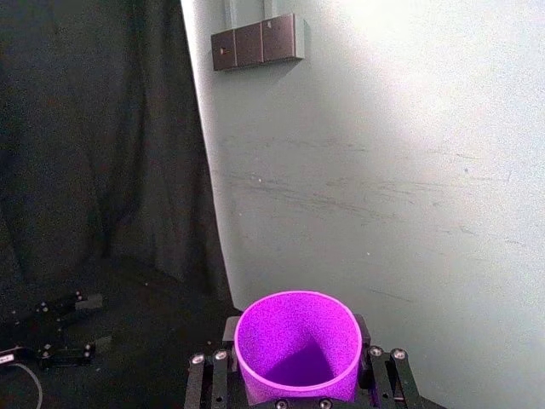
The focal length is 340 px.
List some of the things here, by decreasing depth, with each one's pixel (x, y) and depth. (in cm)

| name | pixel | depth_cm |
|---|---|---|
| black curtain | [102, 154] | 84.8 |
| brown wall switch | [222, 43] | 84.6 |
| brown wall switch | [249, 46] | 79.6 |

